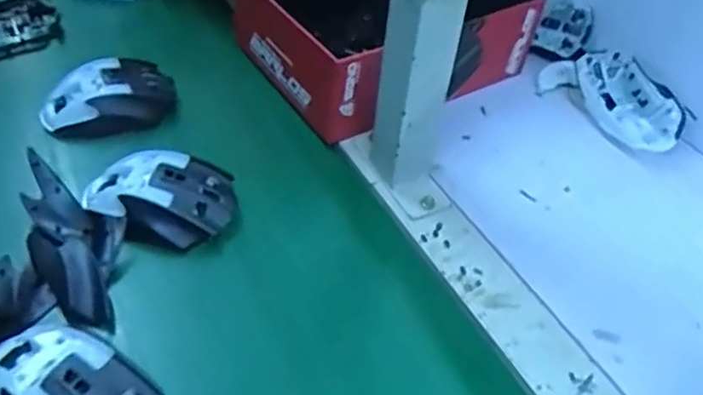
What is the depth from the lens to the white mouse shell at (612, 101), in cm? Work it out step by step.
Edges: (546, 65), (677, 142)
Physical span across the view ≈ 14.3 cm
Span in the image = √((677 − 546)² + (142 − 65)²) = 152 px
Focal length ≈ 630 px
Distance = focal length × physical span / span in the image = 630 × 14.3 / 152 = 59.3 cm
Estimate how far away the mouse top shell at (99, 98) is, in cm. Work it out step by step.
Edges: (39, 112), (176, 88)
Physical span across the view ≈ 12.6 cm
Span in the image = √((176 − 39)² + (112 − 88)²) = 139 px
Distance = focal length × physical span / span in the image = 630 × 12.6 / 139 = 57.1 cm
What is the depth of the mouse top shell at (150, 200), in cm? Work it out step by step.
Edges: (105, 170), (231, 224)
Physical span across the view ≈ 10.5 cm
Span in the image = √((231 − 105)² + (224 − 170)²) = 137 px
Distance = focal length × physical span / span in the image = 630 × 10.5 / 137 = 48.3 cm
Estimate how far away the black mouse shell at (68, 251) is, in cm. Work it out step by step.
Edges: (31, 147), (88, 326)
Physical span across the view ≈ 13.8 cm
Span in the image = √((88 − 31)² + (326 − 147)²) = 188 px
Distance = focal length × physical span / span in the image = 630 × 13.8 / 188 = 46.2 cm
